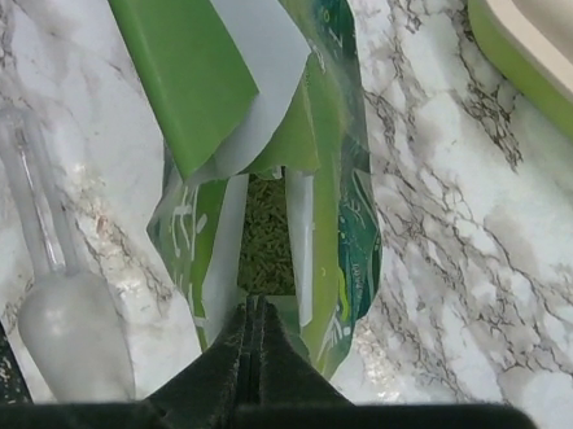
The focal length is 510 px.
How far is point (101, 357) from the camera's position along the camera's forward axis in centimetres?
34.1

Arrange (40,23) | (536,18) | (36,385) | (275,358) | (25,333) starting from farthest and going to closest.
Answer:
(40,23)
(36,385)
(25,333)
(536,18)
(275,358)

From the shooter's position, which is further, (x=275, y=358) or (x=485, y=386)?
(x=485, y=386)

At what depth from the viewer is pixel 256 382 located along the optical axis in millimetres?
88

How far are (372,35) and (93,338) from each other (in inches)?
11.43

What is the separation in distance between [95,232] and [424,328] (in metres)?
0.240

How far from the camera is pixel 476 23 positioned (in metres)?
0.346

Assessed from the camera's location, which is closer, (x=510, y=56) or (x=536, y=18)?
(x=536, y=18)

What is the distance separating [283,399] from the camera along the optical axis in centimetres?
7.8

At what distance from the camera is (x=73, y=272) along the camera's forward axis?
0.347 meters

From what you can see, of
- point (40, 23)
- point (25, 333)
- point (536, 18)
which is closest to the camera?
point (536, 18)

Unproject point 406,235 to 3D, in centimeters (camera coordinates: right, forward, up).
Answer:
(8.4, 35.9, -1.5)

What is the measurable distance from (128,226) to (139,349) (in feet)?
0.283

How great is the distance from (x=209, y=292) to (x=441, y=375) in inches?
10.13

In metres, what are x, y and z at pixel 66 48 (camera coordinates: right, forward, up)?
(-0.158, 0.368, 0.119)

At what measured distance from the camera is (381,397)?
1.131 feet

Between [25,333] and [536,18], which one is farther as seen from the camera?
[25,333]

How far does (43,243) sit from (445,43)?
31.9cm

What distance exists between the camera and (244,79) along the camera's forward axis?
0.313 feet

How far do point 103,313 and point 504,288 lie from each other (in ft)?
0.921

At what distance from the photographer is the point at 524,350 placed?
1.156ft

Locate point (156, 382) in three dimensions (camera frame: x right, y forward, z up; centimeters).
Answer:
(-9.0, 34.5, -11.7)

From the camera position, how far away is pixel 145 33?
3.15 inches
